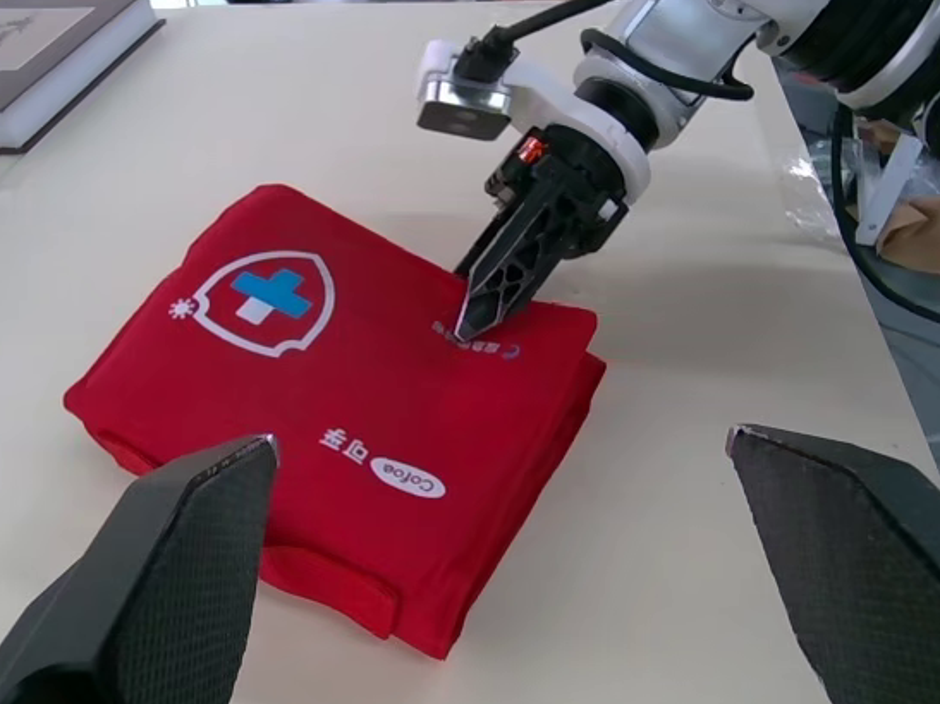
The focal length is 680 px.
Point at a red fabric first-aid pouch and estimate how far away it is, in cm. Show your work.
Location: (294, 327)
Opposite edges: (157, 288), (532, 508)
Span in pixels = sqrt((532 - 157)^2 + (508 - 288)^2) = 435 px
Actual span ≈ 18.2 cm
Depth = focal length * actual span / span in pixels = 680 * 18.2 / 435 = 28.5 cm
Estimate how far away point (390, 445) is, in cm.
25.7
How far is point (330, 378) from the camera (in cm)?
26.9
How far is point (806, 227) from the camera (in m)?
0.39
